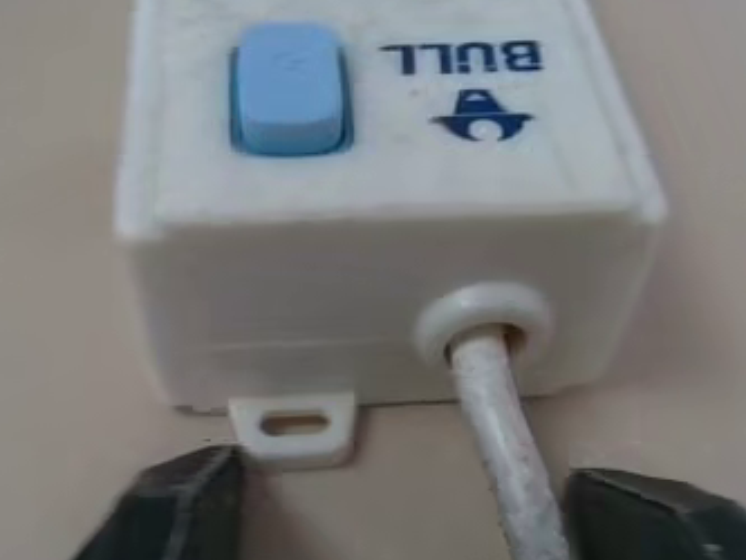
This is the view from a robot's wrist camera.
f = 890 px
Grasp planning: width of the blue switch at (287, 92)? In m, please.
About 0.012 m, judging by the image.

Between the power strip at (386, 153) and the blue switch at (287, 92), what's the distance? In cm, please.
They're about 1.3 cm apart.

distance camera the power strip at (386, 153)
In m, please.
About 0.095 m from the camera.

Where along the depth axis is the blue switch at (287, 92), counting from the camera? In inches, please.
Depth: 3.7 in.

